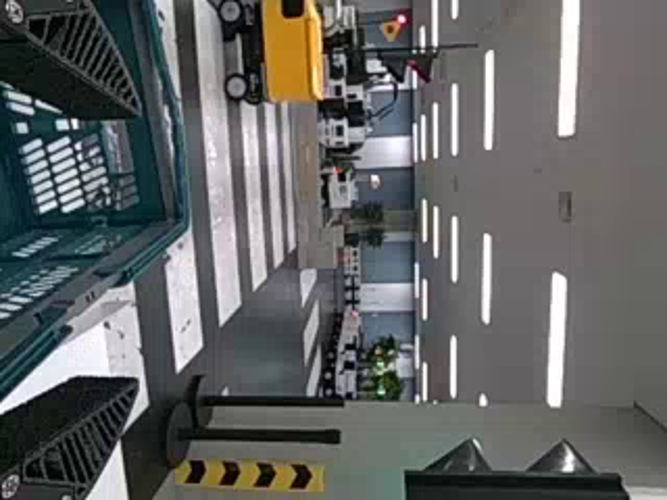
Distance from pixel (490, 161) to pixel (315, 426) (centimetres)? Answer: 446.8 centimetres
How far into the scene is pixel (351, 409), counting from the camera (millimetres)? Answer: 2979 millimetres
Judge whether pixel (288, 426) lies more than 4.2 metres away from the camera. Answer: no
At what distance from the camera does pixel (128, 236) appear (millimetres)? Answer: 358 millimetres
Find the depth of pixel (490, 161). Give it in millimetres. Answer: 6009 millimetres
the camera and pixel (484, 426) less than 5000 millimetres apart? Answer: yes
